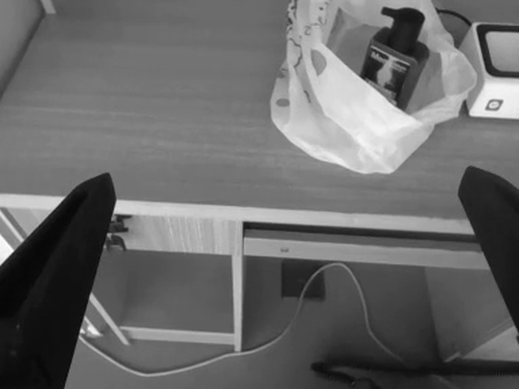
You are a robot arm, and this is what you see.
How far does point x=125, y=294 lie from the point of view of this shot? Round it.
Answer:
It's roughly 100 cm from the lens.
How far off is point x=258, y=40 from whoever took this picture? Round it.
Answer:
The depth is 64 cm.
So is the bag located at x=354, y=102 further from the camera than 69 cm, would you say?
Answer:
Nope
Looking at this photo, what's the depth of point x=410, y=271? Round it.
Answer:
The camera is 120 cm from point x=410, y=271.
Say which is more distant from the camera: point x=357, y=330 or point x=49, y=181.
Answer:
Point x=357, y=330 is further.
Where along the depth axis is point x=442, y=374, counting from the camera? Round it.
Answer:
It's about 106 cm away.
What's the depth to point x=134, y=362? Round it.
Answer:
About 104 cm from the camera.
